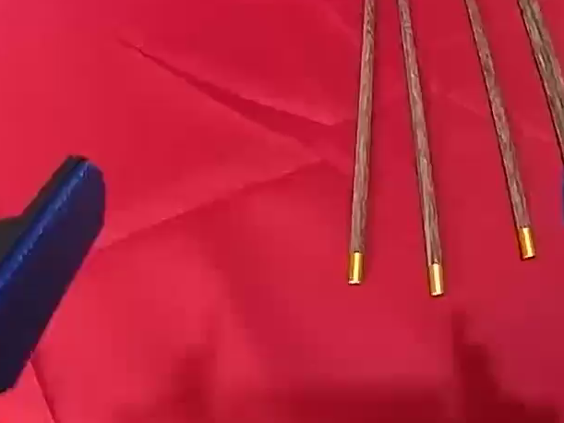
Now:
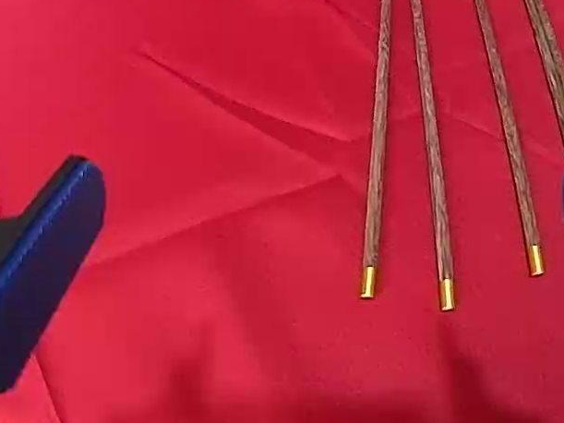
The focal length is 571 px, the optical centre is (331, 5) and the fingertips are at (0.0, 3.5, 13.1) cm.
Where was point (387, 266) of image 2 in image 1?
[375, 251]
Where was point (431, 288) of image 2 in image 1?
[420, 273]
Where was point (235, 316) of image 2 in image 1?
[226, 304]
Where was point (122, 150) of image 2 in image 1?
[110, 140]
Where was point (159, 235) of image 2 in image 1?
[145, 224]
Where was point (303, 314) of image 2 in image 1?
[293, 302]
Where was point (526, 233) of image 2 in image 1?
[516, 215]
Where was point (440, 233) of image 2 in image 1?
[428, 216]
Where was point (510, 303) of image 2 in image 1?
[502, 286]
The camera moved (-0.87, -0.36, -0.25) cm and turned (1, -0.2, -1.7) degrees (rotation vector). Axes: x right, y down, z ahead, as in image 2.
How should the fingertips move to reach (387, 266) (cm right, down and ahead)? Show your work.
In image 1: (375, 251)
Lens distortion: too large to triangulate
Depth ≈ 25.8 cm
Right of the camera ≈ 2.7 cm
Down from the camera ≈ 12.8 cm
From the fingertips = (right, down, depth) - fingertips = (2.7, 12.8, 25.8) - (0.0, 3.5, 13.1) = (2.7, 9.3, 12.7) cm
Between the fingers? no
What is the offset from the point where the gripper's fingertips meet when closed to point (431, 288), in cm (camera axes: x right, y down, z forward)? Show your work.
In image 1: (420, 273)
Lens distortion: too large to triangulate
Depth ≈ 24.9 cm
Right of the camera ≈ 4.8 cm
Down from the camera ≈ 13.7 cm
From the fingertips = (right, down, depth) - fingertips = (4.8, 13.7, 24.9) - (0.0, 3.5, 13.1) = (4.8, 10.2, 11.8) cm
Between the fingers? no
